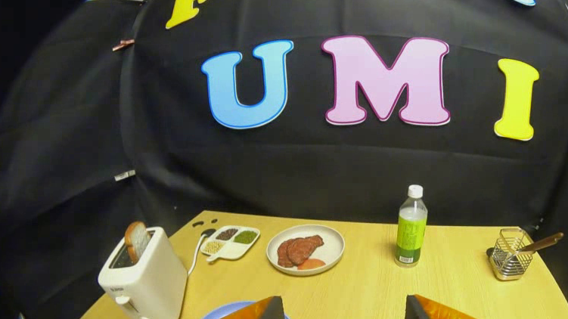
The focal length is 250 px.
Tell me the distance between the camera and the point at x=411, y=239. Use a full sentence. The photo places the point at x=411, y=239 at a depth of 43.5 centimeters.
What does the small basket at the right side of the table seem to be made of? It seems to be made of metal wire.
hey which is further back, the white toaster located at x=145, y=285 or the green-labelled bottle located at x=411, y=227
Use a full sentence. Of the white toaster located at x=145, y=285 and the green-labelled bottle located at x=411, y=227, the more remote from the camera is the green-labelled bottle.
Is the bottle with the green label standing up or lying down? Standing upright
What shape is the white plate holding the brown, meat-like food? Round
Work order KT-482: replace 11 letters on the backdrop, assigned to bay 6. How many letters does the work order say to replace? The work order says to replace 11 letters.
